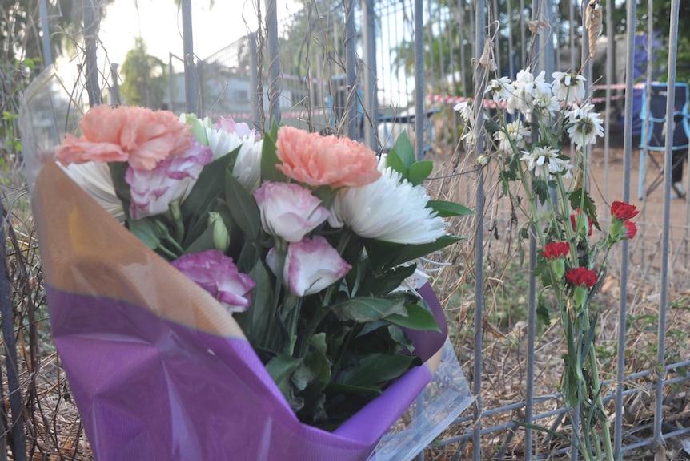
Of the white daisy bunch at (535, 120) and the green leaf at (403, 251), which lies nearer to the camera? The green leaf
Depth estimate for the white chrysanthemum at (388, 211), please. 0.604 meters
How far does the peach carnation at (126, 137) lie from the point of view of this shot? 0.566 meters
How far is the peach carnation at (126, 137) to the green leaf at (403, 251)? 0.193 meters
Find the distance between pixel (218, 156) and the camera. 0.622 meters
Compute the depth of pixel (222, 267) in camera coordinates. 0.580 meters
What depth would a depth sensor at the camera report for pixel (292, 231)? 0.583 meters
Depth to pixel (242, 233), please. 0.626 meters
